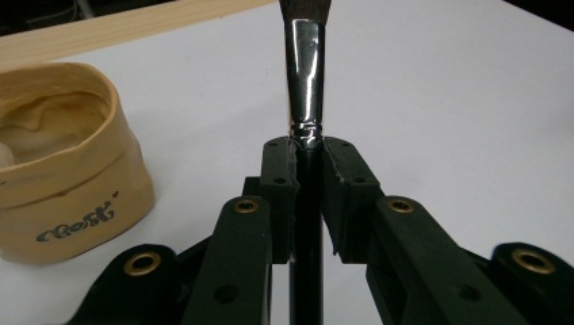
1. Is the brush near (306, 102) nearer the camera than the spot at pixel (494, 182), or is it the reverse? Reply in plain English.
The brush near (306, 102) is closer.
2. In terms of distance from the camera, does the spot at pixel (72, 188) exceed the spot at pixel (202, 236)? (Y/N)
N
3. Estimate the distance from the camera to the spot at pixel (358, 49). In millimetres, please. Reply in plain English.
317 mm, roughly.
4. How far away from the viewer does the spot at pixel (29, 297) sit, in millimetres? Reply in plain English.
It's about 147 mm away.
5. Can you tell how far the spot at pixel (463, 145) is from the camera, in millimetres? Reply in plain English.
243 mm or so.
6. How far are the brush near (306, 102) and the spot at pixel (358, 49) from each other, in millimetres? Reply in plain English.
approx 261 mm
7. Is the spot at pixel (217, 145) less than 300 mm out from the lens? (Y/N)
Y
